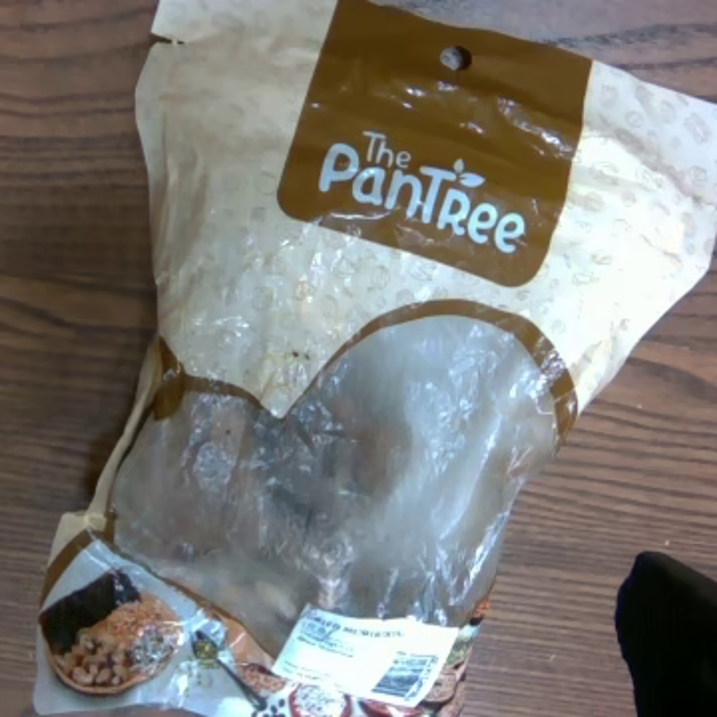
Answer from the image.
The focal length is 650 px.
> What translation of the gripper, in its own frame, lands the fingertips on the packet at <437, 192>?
41 millimeters right, 38 millimeters up, 94 millimeters forward
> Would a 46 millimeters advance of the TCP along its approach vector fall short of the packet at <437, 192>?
Yes
